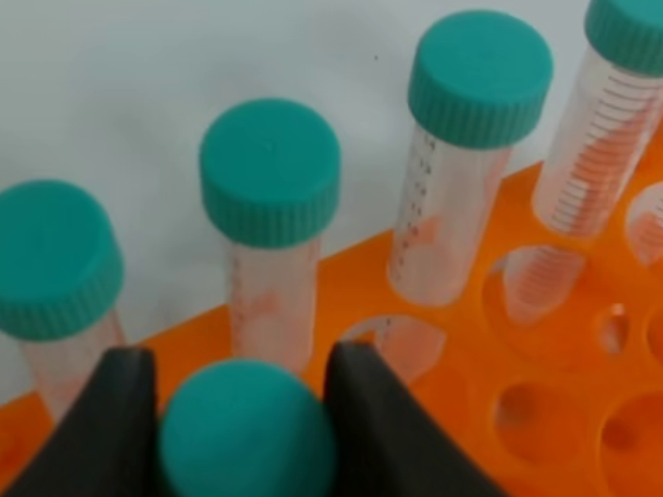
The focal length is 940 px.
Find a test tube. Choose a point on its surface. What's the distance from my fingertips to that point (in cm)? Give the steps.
Where the fingertips would meet: at (243, 415), depth ≈ 12.4 cm
Test tube: at (244, 454), depth ≈ 10.2 cm
Ahead = object depth - fingertip depth = 10.2 - 12.4 = -2.2 cm
Right of the fingertips ≈ 0.0 cm
Down from the fingertips ≈ -0.1 cm
Straight-line distance = √(ahead² + right² + down²) = √((-2.2)² + 0.0² + (-0.1)²) = 2.2 cm
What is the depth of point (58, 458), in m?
0.092
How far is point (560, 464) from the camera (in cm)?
19.1
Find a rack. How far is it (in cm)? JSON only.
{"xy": [582, 380], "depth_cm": 19.7}
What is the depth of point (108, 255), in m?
0.134
